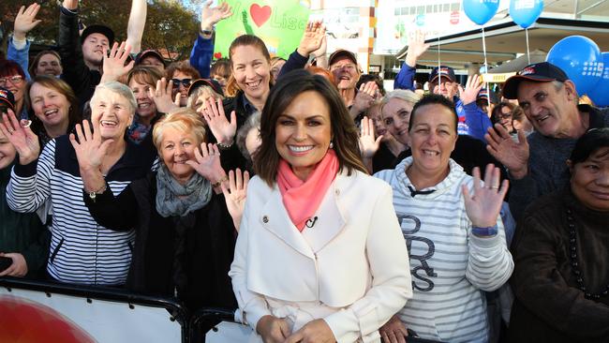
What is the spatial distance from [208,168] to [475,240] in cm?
149

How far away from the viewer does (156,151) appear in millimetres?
3035

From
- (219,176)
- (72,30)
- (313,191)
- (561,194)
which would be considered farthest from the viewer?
(72,30)

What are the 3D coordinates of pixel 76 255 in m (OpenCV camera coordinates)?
(-1.35, 0.50, 2.76)

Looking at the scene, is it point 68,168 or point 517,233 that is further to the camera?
point 68,168

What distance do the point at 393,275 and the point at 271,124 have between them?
0.78 m

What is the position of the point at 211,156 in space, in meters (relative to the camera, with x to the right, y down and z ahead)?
(-0.54, -0.08, 2.71)

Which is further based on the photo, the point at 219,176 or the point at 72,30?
the point at 72,30

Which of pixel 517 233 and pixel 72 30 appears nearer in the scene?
pixel 517 233

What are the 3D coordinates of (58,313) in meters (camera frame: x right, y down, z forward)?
(-1.39, 0.80, 2.64)

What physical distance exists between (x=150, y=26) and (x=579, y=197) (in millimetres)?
26200

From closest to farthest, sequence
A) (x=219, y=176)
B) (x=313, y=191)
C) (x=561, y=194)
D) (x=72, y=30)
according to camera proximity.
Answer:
(x=313, y=191) → (x=561, y=194) → (x=219, y=176) → (x=72, y=30)

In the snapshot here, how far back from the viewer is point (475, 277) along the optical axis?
6.58 ft

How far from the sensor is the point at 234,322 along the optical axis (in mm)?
2357

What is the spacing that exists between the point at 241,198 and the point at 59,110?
1807 millimetres

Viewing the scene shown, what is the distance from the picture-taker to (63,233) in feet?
9.21

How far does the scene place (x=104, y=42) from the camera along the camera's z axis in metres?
4.89

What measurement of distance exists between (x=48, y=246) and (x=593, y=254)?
10.5ft

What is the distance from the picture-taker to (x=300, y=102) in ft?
6.02

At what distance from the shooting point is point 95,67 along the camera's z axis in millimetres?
4875

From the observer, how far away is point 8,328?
272 cm

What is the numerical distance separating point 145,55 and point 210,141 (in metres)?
2.52

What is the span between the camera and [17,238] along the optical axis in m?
3.01
